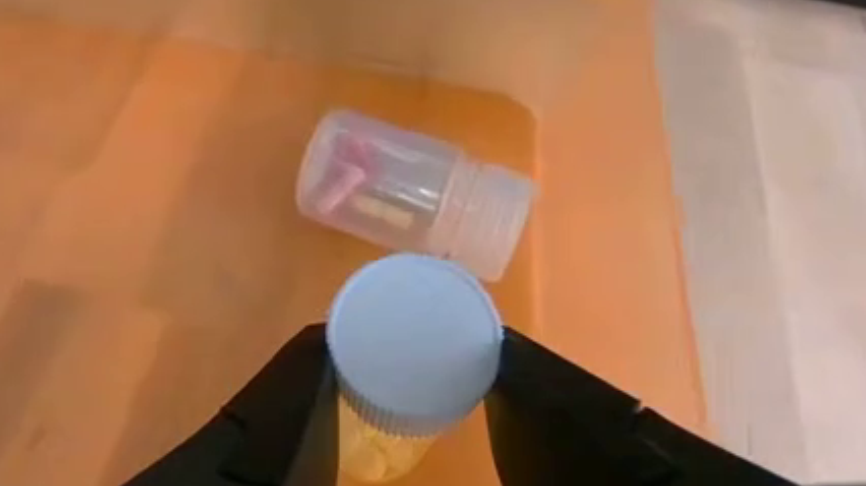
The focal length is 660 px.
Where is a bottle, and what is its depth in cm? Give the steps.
Location: (393, 186)
Edges: (304, 157), (521, 229)
Size in the image = sqrt((521 - 304)^2 + (229 - 157)^2) = 229 px
Real size: about 6.5 cm
Depth = focal length * real size / size in the image = 660 * 6.5 / 229 = 18.7 cm
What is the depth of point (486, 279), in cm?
18.6
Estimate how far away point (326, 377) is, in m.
0.085
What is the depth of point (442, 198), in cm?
18.5
